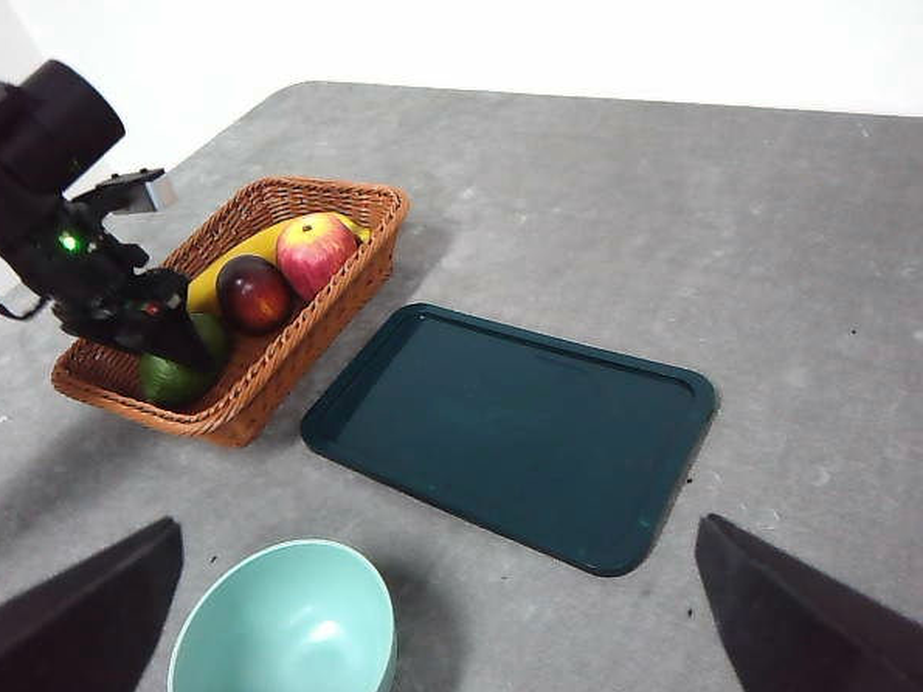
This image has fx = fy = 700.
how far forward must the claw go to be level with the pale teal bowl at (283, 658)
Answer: Approx. 211 millimeters
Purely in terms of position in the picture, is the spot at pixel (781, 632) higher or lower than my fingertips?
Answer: Lower
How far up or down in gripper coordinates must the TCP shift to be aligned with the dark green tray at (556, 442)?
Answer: 146 millimeters down
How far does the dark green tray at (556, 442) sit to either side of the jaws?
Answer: 79 millimeters right
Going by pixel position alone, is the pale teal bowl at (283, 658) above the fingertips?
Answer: No
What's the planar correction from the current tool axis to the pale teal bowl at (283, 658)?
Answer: 90 millimeters left / 227 millimeters down
